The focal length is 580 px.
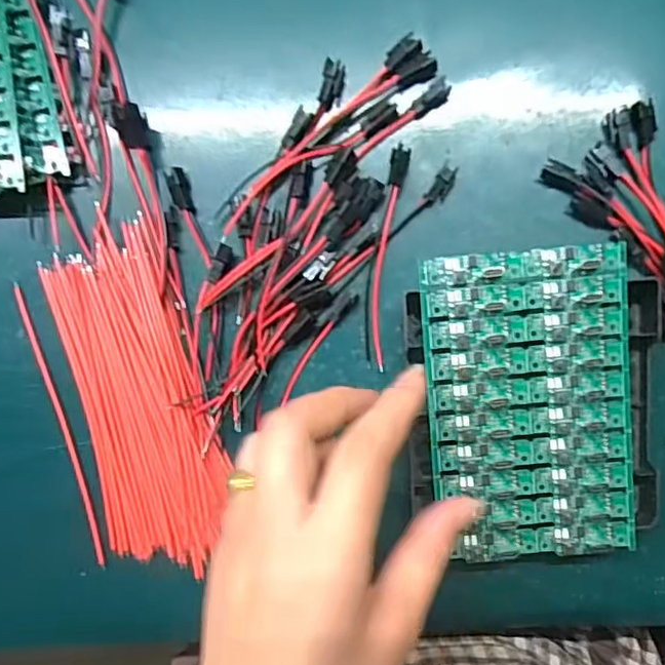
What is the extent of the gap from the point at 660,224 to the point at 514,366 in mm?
99

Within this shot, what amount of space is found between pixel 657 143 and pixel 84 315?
28.1 centimetres

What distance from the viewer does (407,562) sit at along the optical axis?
0.208m

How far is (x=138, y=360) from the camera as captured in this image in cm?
29.1

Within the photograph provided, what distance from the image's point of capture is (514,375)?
261mm

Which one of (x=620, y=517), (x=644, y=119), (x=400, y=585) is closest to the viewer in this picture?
(x=400, y=585)

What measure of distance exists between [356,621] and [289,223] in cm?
18.2

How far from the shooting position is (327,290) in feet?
0.947

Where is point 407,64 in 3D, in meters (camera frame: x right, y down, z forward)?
(0.036, -0.116, 0.289)

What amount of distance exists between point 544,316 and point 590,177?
0.072 m

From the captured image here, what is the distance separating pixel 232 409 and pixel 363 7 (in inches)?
7.65

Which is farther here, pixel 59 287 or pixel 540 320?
pixel 59 287

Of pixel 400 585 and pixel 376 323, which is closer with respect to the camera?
pixel 400 585

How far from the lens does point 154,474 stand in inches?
11.31

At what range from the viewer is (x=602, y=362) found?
258 mm

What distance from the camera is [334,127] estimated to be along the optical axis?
296mm

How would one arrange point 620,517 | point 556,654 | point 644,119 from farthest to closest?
1. point 556,654
2. point 644,119
3. point 620,517

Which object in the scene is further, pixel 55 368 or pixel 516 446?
pixel 55 368

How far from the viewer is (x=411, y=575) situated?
0.206 meters

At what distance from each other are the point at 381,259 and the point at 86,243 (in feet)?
0.457

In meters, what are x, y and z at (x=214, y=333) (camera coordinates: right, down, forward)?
(-0.056, 0.004, 0.294)

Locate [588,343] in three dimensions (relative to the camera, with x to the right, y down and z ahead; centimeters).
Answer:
(11.6, 0.7, 25.9)

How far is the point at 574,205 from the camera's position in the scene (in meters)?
0.283
